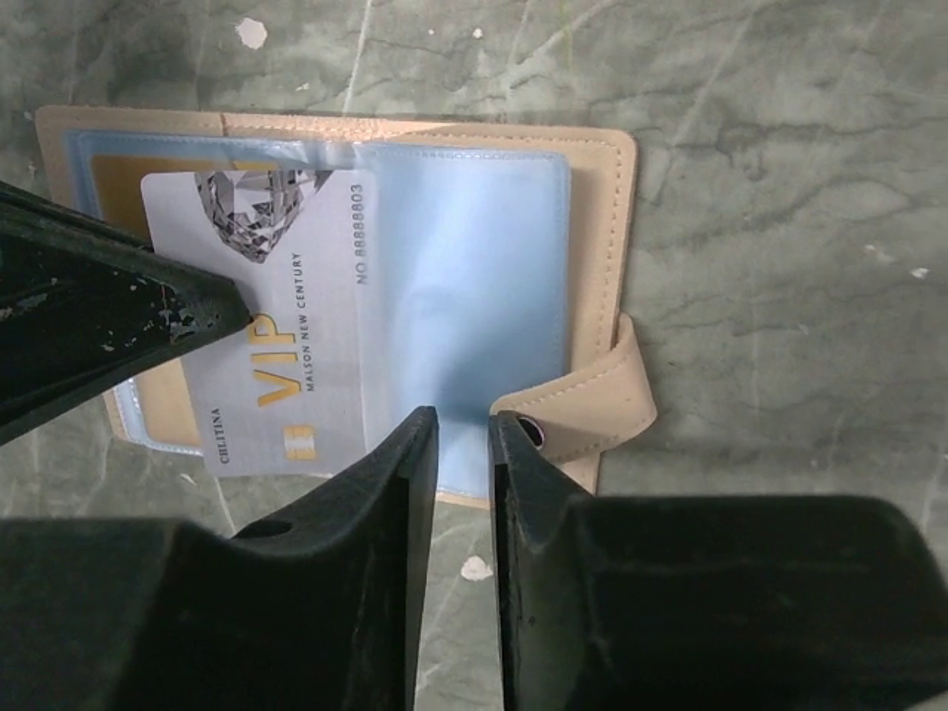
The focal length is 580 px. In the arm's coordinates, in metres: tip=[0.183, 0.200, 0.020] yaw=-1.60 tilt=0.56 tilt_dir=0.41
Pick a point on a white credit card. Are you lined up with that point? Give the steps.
White credit card: at (274, 388)
Spot straight below the gripper: (476, 411)
Gap right in the picture: about -0.056 m
Gap up in the picture: about 0.001 m
Picture right, in the arm's axes = (cos(yaw), sin(yaw)) = (cos(-1.60), sin(-1.60)) = (-0.029, -1.000)
Picture up, in the arm's axes = (-sin(yaw), cos(yaw)) = (1.000, -0.029)
Move = gap right * picture right + gap up * picture up = -0.056 * (-0.029, -1.000) + 0.001 * (1.000, -0.029) = (0.003, 0.056) m
Target = tip + move = (0.183, 0.200) + (0.003, 0.056) = (0.186, 0.256) m
Length of the move = sqrt(0.003^2 + 0.056^2) = 0.056 m
Lined up (within 0.02 m)? 0.056 >= 0.02, so no
